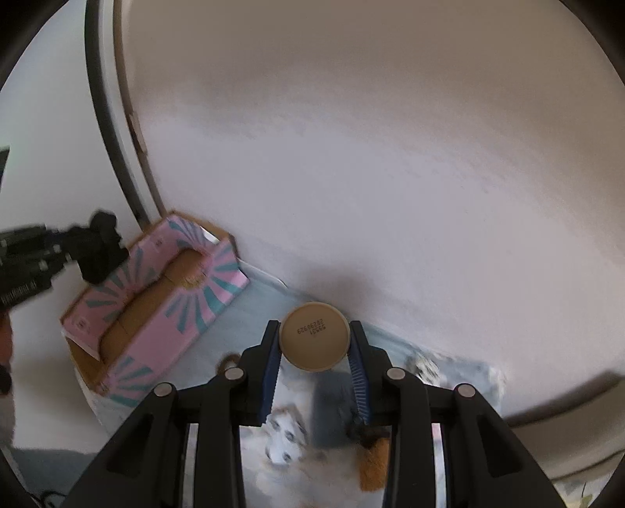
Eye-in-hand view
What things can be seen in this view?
There is a round tan object in black gripper fingers, an open cardboard box with pink and teal flaps, a pale blue cloth with several small items on it, a white wall and part of another black gripper at the left.

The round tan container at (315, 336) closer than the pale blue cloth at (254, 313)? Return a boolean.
True

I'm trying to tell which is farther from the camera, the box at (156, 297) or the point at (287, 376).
box at (156, 297)

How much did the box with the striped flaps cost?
Can't tell from the photo.

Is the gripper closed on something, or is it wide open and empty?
The gripper is closed on a round tan object.

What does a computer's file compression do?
Makes files take up less space.

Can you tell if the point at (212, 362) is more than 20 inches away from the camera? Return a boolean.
False

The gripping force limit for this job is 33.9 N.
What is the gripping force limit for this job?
33.9 N

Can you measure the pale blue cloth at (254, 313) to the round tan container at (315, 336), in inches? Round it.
10

